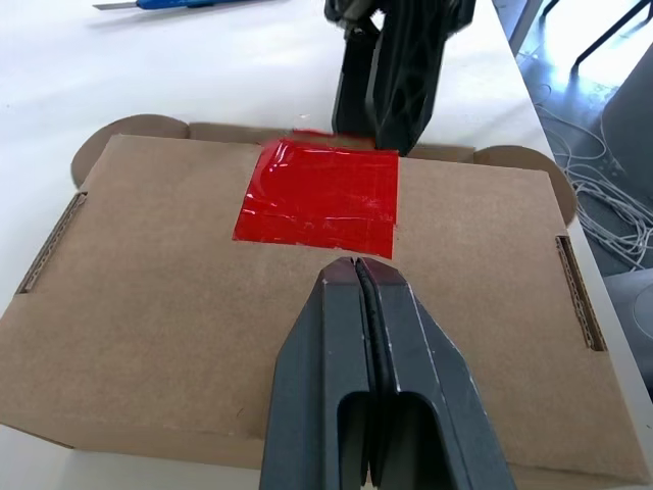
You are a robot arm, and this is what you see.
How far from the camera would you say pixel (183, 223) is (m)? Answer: about 0.117 metres
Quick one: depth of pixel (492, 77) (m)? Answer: about 0.282 metres
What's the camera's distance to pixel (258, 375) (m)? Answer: about 0.089 metres
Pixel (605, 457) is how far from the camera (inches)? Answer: about 3.2 inches
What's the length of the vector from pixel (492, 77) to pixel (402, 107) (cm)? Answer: about 18.1 centimetres
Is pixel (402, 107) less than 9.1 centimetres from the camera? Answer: no
